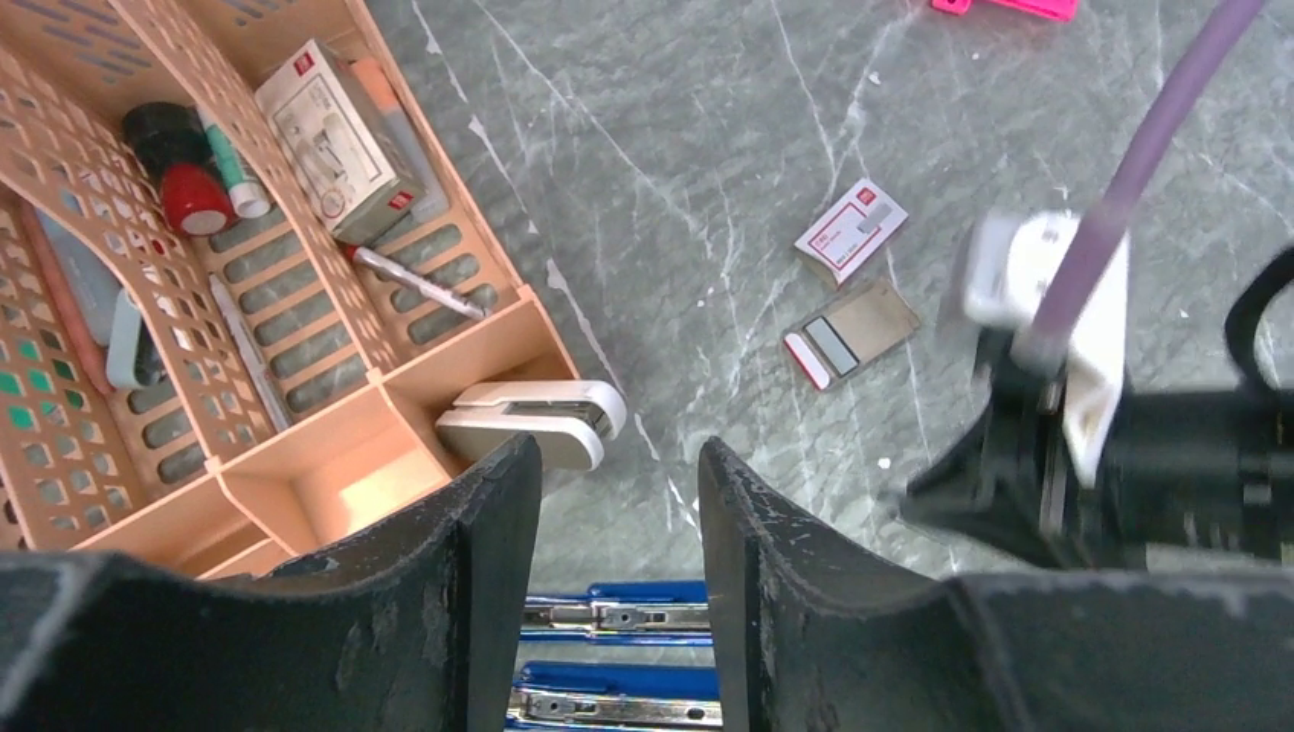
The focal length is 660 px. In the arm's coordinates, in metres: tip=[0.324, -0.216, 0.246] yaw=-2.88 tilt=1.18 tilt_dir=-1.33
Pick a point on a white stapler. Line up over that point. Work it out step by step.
White stapler: pixel (568, 412)
Where the gripper would land: (619, 519)
Gap right in the image ~ -0.025 m
Gap up in the image ~ 0.046 m
Image right, in the arm's axes = (cos(yaw), sin(yaw)) = (cos(-2.88), sin(-2.88)) = (-0.966, -0.259)
Image up, in the arm's axes = (-sin(yaw), cos(yaw)) = (0.259, -0.966)
Move = gap right * image right + gap up * image up = -0.025 * (-0.966, -0.259) + 0.046 * (0.259, -0.966) = (0.036, -0.038) m
Target = tip + move = (0.324, -0.216) + (0.036, -0.038) = (0.360, -0.254) m
Length of the move = sqrt(0.036**2 + (-0.038)**2) = 0.052 m
Lined up before the move (within 0.02 m)? 0.052 >= 0.02, so no
